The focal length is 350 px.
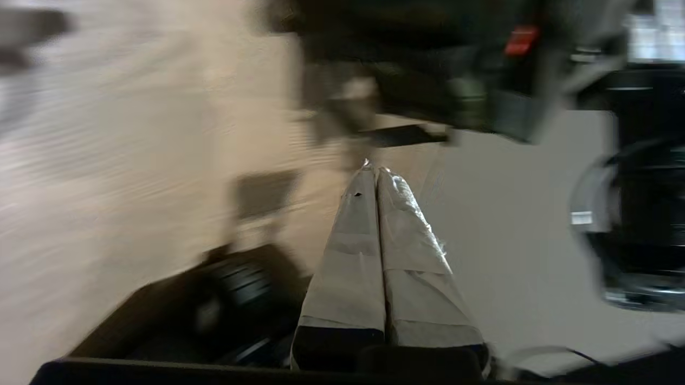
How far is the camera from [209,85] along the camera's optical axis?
0.370m

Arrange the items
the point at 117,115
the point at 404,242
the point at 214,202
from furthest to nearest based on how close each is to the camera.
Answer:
1. the point at 214,202
2. the point at 117,115
3. the point at 404,242

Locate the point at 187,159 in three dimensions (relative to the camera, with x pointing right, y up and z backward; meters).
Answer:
(-0.173, 0.037, -0.390)

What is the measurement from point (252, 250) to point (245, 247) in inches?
0.73

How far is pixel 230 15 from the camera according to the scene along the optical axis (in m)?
0.355

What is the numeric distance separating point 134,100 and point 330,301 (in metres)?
0.327

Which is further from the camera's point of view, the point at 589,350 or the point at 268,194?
the point at 589,350

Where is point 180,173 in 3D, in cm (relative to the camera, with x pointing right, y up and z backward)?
(-18.1, 2.2, -39.0)

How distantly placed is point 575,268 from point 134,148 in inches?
37.06

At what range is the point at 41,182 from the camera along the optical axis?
289 millimetres

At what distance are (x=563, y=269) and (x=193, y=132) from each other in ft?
2.899

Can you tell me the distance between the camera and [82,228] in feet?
1.087

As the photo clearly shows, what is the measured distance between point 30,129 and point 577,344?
1.084 meters

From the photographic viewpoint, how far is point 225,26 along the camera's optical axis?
0.356 metres

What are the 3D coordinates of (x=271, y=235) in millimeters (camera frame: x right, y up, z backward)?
(-116, -70, -577)

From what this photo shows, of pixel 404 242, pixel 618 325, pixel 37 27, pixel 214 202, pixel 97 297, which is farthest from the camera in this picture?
pixel 618 325

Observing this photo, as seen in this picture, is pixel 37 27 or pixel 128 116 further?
pixel 128 116

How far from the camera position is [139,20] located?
0.295 m

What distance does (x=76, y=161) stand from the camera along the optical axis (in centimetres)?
30.3

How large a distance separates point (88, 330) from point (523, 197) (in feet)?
2.973

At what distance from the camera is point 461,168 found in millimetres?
977

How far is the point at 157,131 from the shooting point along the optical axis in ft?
1.143

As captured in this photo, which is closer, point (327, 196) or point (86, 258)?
point (86, 258)
